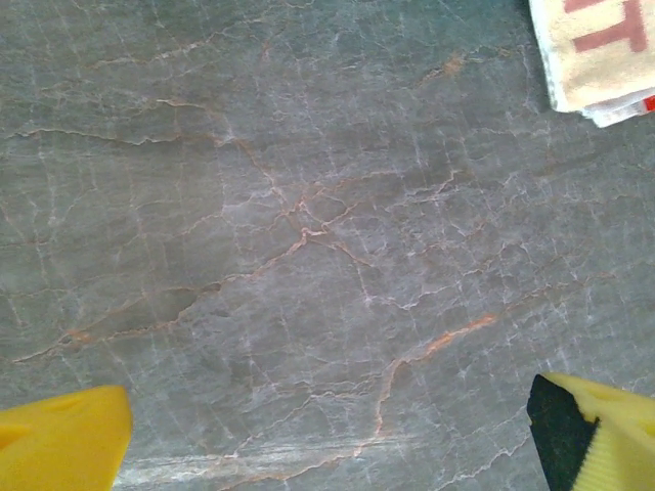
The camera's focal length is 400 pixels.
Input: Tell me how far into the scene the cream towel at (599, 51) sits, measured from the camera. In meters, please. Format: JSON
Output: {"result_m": 0.269}
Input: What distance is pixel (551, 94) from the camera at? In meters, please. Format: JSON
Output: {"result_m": 0.284}
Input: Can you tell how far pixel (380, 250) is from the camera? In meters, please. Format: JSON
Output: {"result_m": 0.239}
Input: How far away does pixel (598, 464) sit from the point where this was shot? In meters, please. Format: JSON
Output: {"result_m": 0.071}
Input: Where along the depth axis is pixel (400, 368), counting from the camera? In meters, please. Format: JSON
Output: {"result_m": 0.237}
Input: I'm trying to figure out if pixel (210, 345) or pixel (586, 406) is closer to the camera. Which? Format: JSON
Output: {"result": "pixel (586, 406)"}
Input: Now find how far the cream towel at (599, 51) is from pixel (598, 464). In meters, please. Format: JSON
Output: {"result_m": 0.295}
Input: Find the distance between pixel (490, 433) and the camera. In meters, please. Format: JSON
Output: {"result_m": 0.251}
